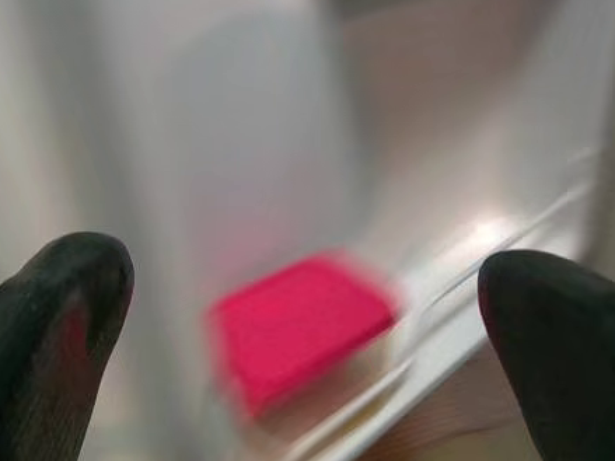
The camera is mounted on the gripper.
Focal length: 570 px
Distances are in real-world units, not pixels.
the spot at (568, 362) ↔ the spot at (86, 59) distance:
170 millimeters
est. distance the spot at (350, 276) to the spot at (51, 44):
172 millimeters
camera-to-spot at (51, 44) distance:
169 millimeters
the spot at (568, 362) range from camera:
81 millimeters
camera range to the spot at (350, 276):
283 millimeters
measured depth of the spot at (60, 135):
180 millimeters
